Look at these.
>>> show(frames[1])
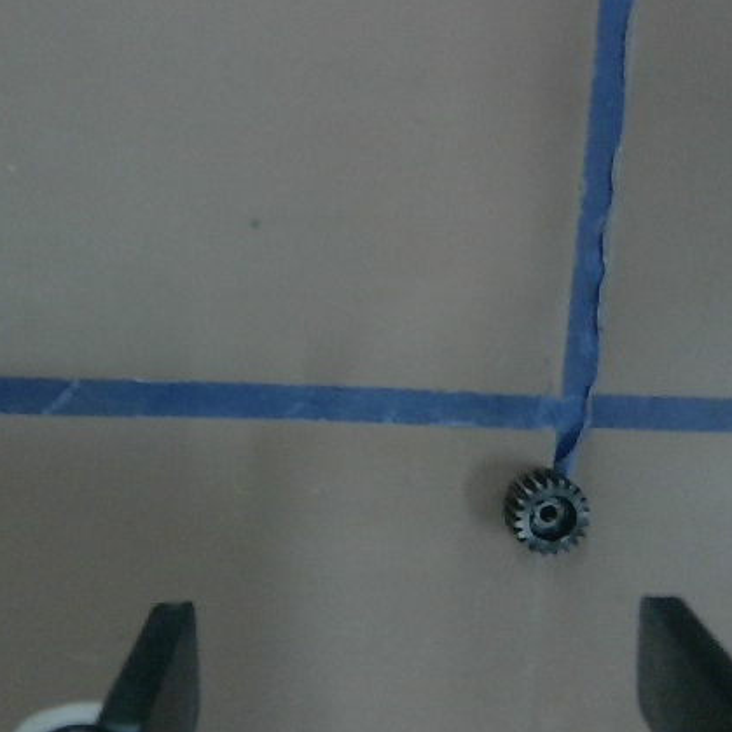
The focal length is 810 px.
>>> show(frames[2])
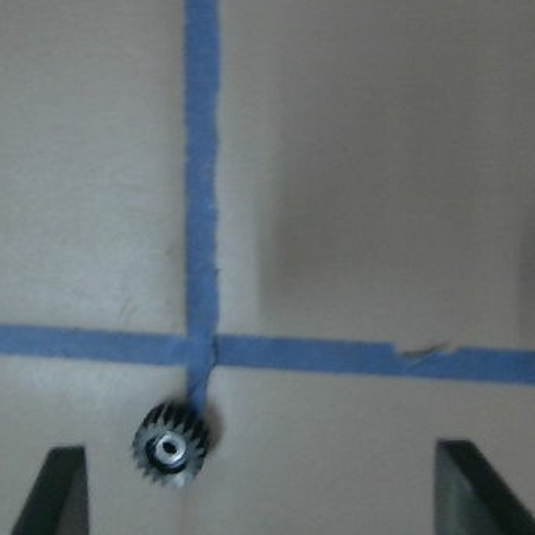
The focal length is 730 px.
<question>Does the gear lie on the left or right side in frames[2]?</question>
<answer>left</answer>
